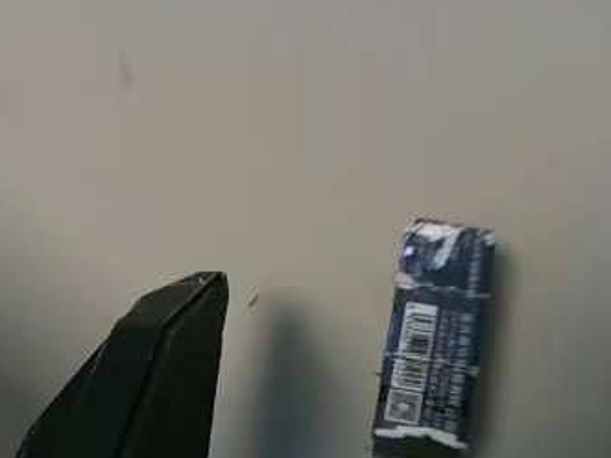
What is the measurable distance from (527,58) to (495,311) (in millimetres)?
55

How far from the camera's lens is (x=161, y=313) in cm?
10.4

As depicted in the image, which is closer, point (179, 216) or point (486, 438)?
point (486, 438)

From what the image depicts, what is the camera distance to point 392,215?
0.14 m

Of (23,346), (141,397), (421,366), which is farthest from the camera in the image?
(23,346)

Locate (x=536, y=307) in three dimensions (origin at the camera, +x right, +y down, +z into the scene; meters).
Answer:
(0.043, 0.015, 0.131)

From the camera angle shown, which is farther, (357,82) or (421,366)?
(357,82)

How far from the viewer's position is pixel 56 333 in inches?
5.57

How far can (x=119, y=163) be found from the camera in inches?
6.04

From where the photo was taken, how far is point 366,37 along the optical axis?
156mm

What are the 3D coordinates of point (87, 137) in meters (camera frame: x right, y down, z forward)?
(-0.045, -0.019, 0.157)

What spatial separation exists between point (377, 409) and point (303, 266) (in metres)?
0.03

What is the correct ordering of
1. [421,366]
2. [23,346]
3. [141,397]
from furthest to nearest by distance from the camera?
1. [23,346]
2. [421,366]
3. [141,397]

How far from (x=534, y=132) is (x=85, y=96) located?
94 mm

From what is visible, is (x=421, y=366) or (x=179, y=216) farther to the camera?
(x=179, y=216)

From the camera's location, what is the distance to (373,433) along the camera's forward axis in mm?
115

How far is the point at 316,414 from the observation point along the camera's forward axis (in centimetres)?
12.9

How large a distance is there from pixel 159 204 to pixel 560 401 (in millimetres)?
86

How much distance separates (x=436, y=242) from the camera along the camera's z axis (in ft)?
0.41

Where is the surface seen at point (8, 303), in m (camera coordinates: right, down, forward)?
(-0.057, 0.014, 0.145)

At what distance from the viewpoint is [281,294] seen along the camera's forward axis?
138mm

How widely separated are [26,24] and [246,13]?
0.05 meters

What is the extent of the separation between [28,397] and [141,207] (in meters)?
0.04
